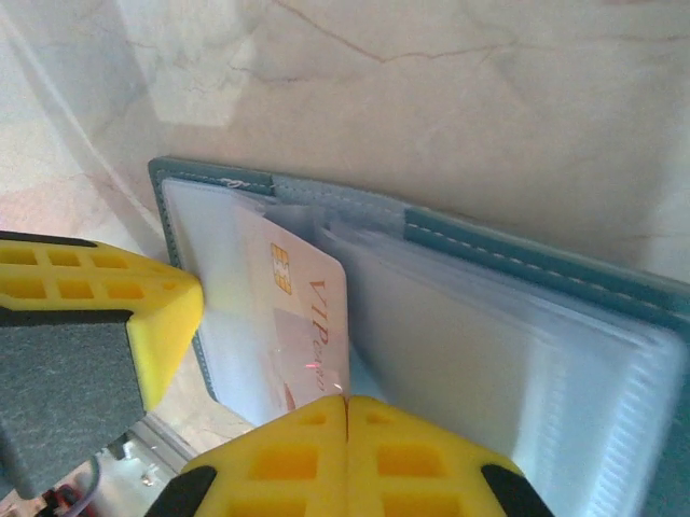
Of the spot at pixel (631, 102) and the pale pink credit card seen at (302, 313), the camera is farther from the pale pink credit card seen at (302, 313).
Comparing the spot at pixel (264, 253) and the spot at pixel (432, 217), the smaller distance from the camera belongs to the spot at pixel (432, 217).
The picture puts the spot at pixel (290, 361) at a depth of 0.120 m.
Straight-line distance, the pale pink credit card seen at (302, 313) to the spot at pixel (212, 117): 0.060 m.
